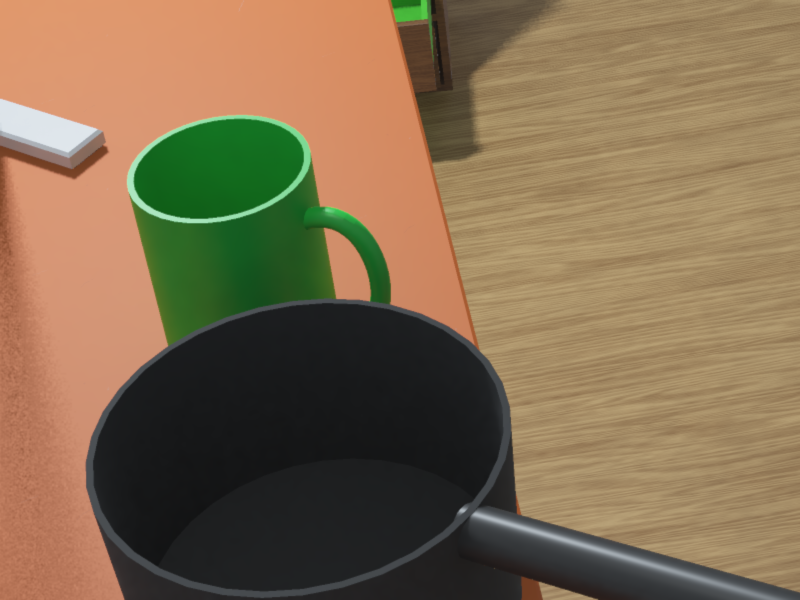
- Would you say the point at (262, 33) or the point at (429, 497) is farther from the camera?
= point at (262, 33)
- Judging by depth only, is the pot at (341, 473) nearer to the viewer than the point at (139, 68)? Answer yes or no.
= Yes.
- The point at (281, 581) or the point at (545, 514), farther from camera?
= point at (545, 514)
- Quick one: depth of the mug at (244, 244) (millimetres)? No need to be exact. Digits only.
= 819
